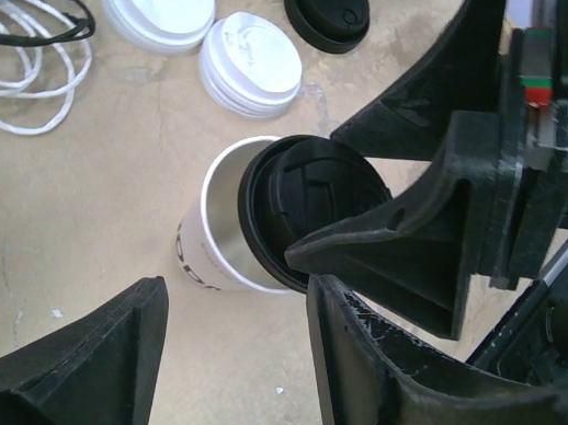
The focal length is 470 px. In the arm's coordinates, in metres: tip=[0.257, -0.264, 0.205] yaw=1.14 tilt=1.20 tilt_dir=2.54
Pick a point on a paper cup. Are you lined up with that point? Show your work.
Paper cup: at (219, 262)
Spot straight below the gripper: (133, 330)
Error right in the image ≈ 0.023 m
Error up in the image ≈ 0.027 m
Image right, in the arm's axes = (cos(yaw), sin(yaw)) = (cos(1.14), sin(1.14)) = (0.418, 0.909)
Image up, in the arm's axes = (-sin(yaw), cos(yaw)) = (-0.909, 0.418)
Move = error right · image right + error up · image up = 0.023 · (0.418, 0.909) + 0.027 · (-0.909, 0.418) = (-0.015, 0.032) m
Target = tip + move = (0.257, -0.264) + (-0.015, 0.032) = (0.242, -0.232) m
Length of the move = √((-0.015)² + 0.032²) = 0.035 m
Lined up (within 0.02 m)? 0.035 ≥ 0.02, so no
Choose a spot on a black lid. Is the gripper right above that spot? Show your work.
Black lid: at (313, 184)
Spot straight below the gripper: (133, 330)
Error right in the image ≈ 0.060 m
Error up in the image ≈ 0.064 m
Image right, in the arm's axes = (cos(yaw), sin(yaw)) = (cos(1.14), sin(1.14)) = (0.418, 0.909)
Image up, in the arm's axes = (-sin(yaw), cos(yaw)) = (-0.909, 0.418)
Move = error right · image right + error up · image up = 0.060 · (0.418, 0.909) + 0.064 · (-0.909, 0.418) = (-0.033, 0.081) m
Target = tip + move = (0.257, -0.264) + (-0.033, 0.081) = (0.224, -0.183) m
Length of the move = √((-0.033)² + 0.081²) = 0.087 m
Lined up (within 0.02 m)? 0.087 ≥ 0.02, so no
